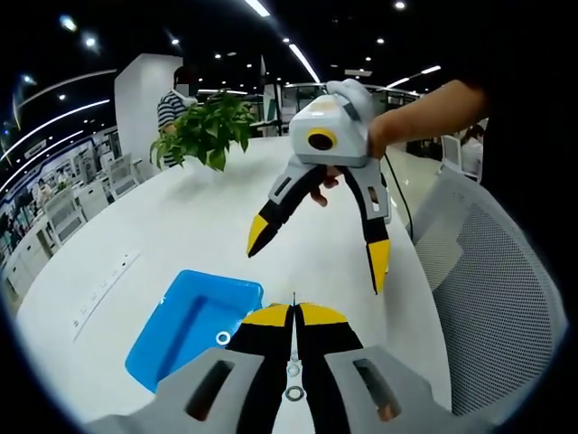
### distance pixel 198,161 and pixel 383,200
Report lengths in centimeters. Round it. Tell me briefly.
roughly 63 centimeters

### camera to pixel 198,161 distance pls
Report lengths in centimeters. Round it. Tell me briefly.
Approximately 60 centimeters.

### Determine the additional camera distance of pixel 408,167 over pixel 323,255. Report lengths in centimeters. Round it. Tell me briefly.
307 centimeters behind.

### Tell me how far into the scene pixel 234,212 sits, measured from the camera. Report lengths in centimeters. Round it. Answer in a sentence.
Its depth is about 47 centimeters.

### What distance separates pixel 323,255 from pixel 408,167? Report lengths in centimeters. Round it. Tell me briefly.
Just about 404 centimeters.

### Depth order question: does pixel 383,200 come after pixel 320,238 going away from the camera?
No

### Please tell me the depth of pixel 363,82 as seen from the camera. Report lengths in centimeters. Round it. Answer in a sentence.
I'd estimate 449 centimeters.

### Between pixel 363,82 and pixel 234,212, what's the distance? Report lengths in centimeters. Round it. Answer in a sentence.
I'd say 621 centimeters.

